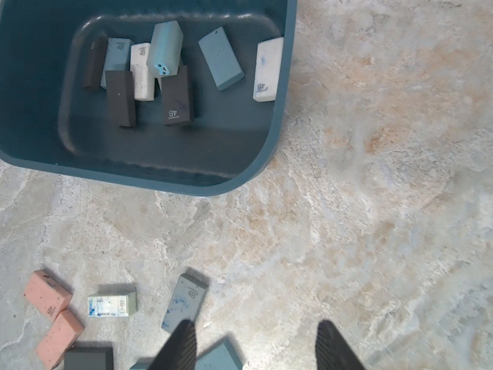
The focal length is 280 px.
Q: fingers to the box seen at [20, 57] how far
A: From the fingertips, the distance to the box seen at [20, 57] comes to 29.4 cm.
